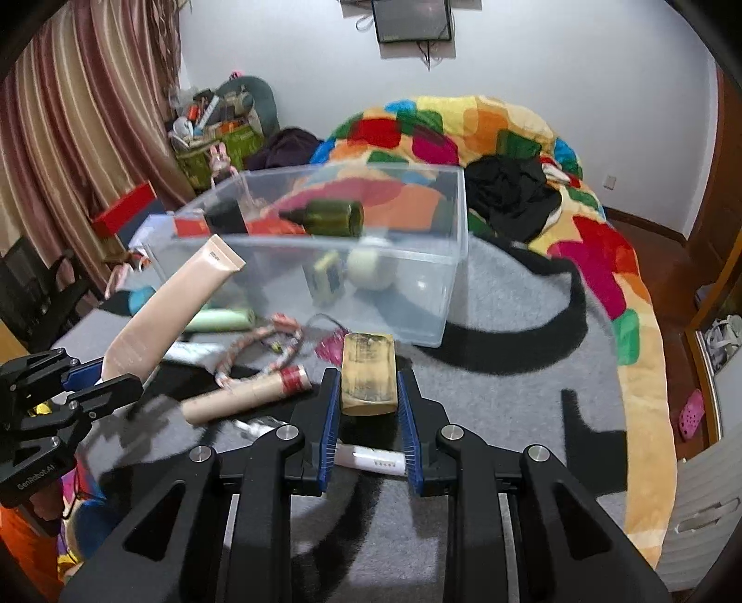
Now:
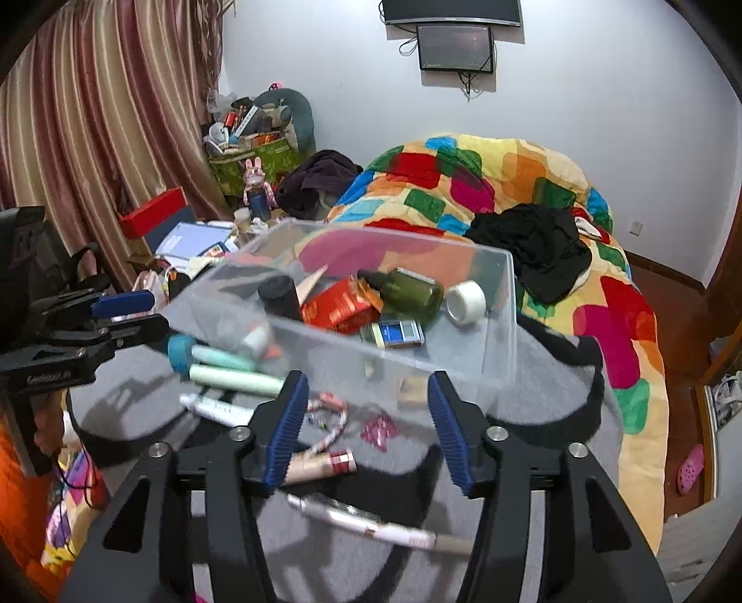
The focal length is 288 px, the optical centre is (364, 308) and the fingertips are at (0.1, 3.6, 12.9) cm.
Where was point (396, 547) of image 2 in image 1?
[362, 476]
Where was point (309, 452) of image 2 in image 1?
[260, 375]
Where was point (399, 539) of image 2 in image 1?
[365, 465]
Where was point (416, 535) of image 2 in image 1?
[383, 458]
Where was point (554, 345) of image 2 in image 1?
[524, 257]
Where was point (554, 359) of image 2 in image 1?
[525, 269]
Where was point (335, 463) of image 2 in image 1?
[285, 380]
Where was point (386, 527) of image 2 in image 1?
[347, 451]
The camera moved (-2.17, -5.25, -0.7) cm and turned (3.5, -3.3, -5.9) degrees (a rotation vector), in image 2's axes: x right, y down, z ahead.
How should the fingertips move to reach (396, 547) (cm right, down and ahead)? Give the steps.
In image 1: (362, 476)
Lens distortion: too large to triangulate
Estimated depth ≈ 12.6 cm
Right of the camera ≈ 1.9 cm
Down from the camera ≈ 14.2 cm
From the fingertips = (right, down, depth) - fingertips = (1.9, 14.2, 12.6) - (0.1, 3.6, 12.9) = (1.8, 10.6, -0.3) cm
If I closed now, would that point be between the fingertips? no
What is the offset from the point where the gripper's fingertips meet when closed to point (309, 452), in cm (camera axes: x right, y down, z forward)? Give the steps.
In image 1: (260, 375)
Lens distortion: too large to triangulate
Estimated depth ≈ 17.2 cm
Right of the camera ≈ -3.7 cm
Down from the camera ≈ 9.7 cm
From the fingertips = (right, down, depth) - fingertips = (-3.7, 9.7, 17.2) - (0.1, 3.6, 12.9) = (-3.8, 6.1, 4.3) cm
If I closed now, would that point be between the fingertips? no
